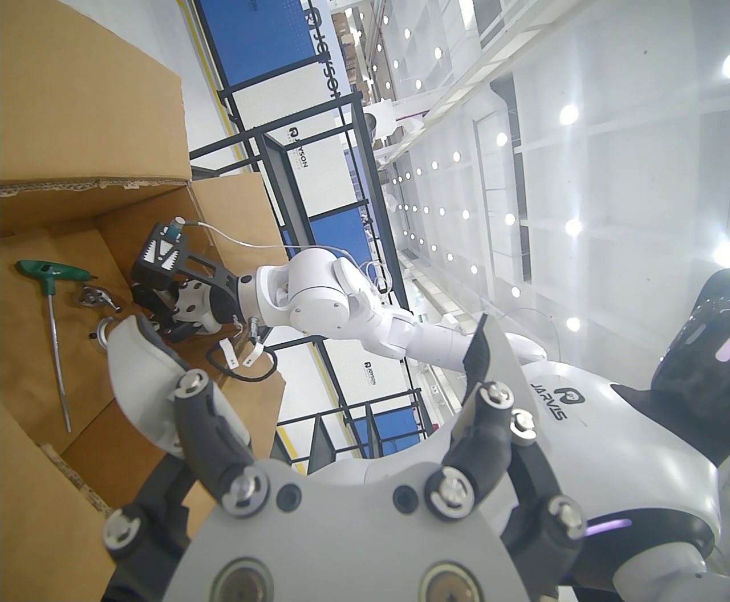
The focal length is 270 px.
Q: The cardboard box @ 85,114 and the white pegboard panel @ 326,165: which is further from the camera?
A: white pegboard panel
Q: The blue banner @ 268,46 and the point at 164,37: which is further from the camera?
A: blue banner @ 268,46
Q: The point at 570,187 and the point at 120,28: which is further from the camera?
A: point at 570,187
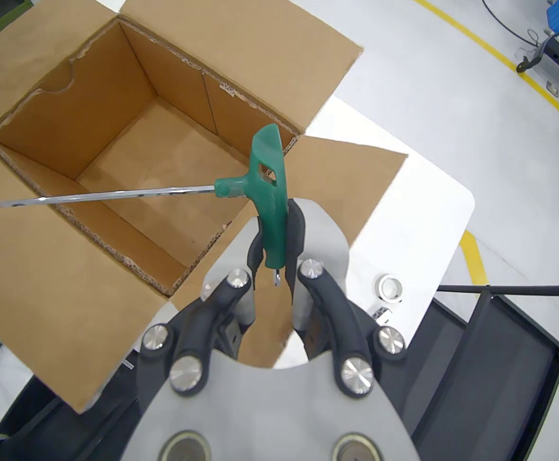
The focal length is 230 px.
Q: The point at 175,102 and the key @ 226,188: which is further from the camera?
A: point at 175,102
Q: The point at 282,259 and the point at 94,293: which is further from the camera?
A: point at 94,293
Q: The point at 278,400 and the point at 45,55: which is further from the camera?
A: point at 45,55
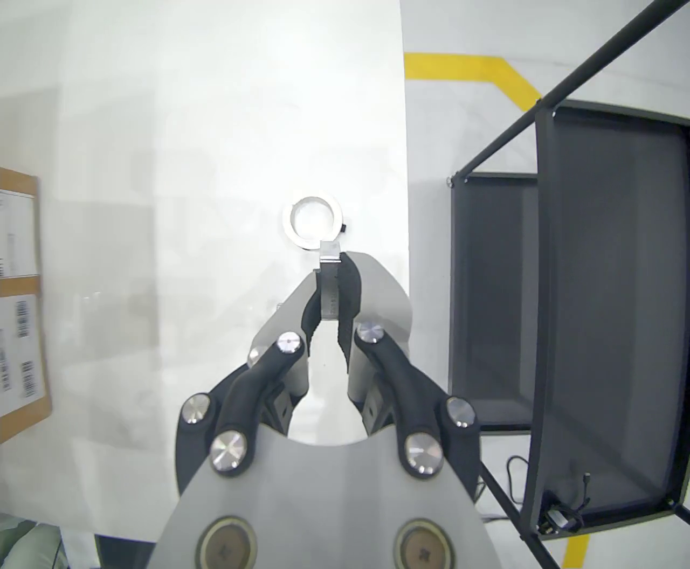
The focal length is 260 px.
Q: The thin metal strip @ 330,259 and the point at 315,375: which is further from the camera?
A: point at 315,375
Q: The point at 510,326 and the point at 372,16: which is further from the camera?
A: point at 510,326
